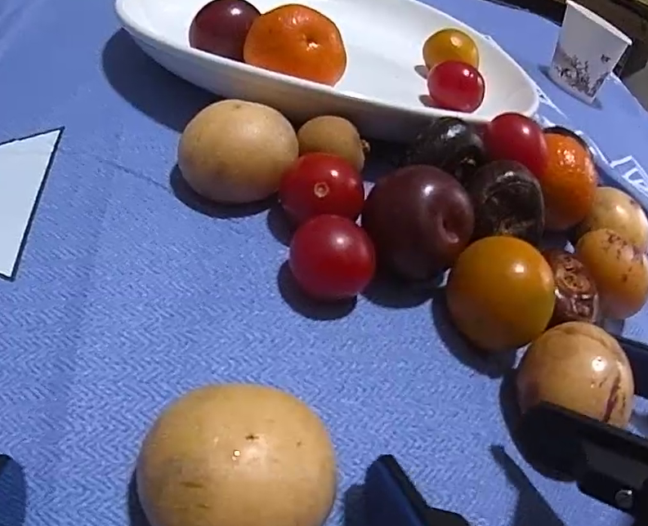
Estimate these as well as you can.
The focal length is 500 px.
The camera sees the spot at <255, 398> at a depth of 4.0 inches.
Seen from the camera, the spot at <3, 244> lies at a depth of 5.8 inches.
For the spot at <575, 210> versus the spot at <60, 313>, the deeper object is the spot at <575, 210>.
